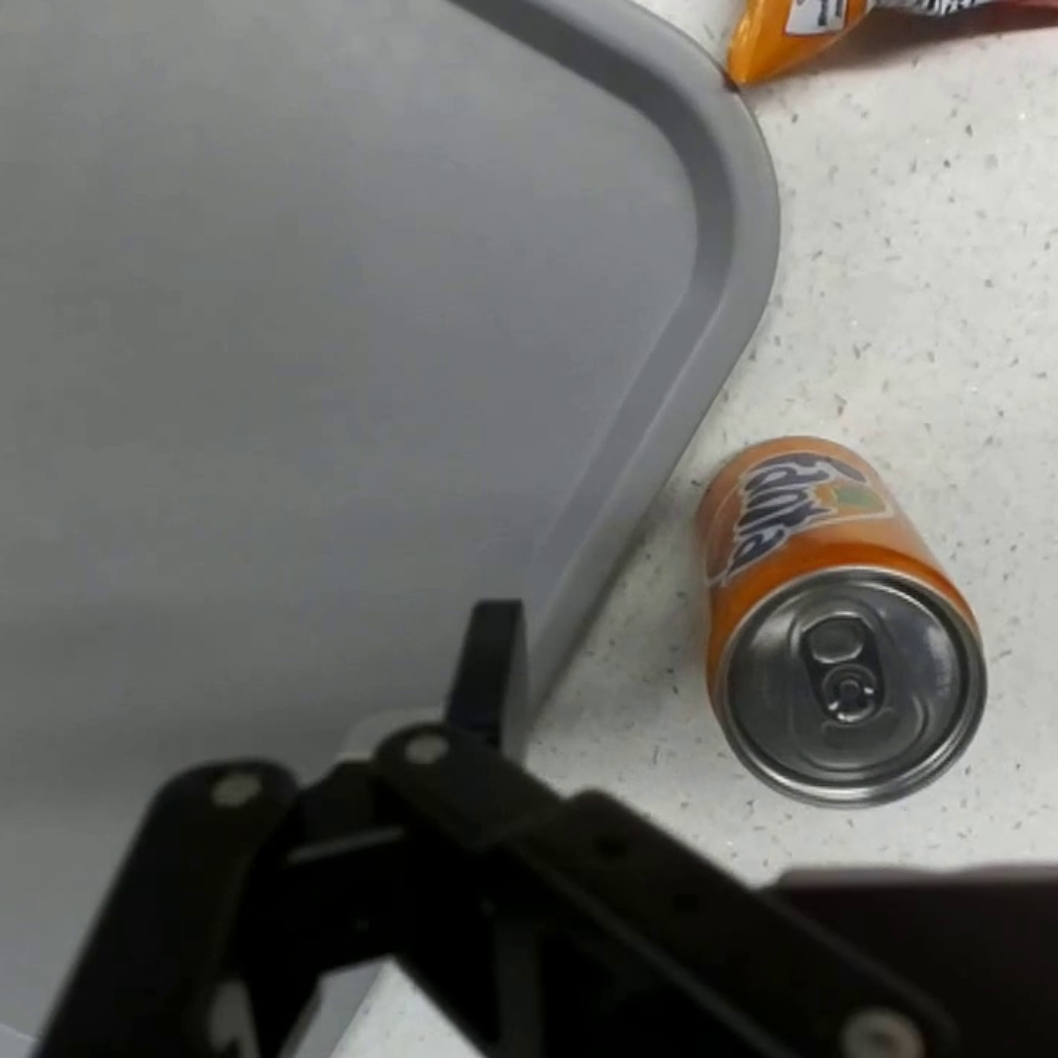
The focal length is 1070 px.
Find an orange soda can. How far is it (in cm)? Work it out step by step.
Location: (848, 678)
Endpoints: (709, 628), (970, 612)
Size in the image = √((970 - 709)² + (628 - 612)²) = 261 px
True size ≈ 5.1 cm
Distance = focal length · true size / size in the image = 1070 · 5.1 / 261 = 20.9 cm
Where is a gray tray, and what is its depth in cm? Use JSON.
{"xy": [215, 310], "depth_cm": 29.9}
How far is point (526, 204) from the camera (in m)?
0.287
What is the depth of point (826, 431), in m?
0.304
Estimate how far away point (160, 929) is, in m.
0.086
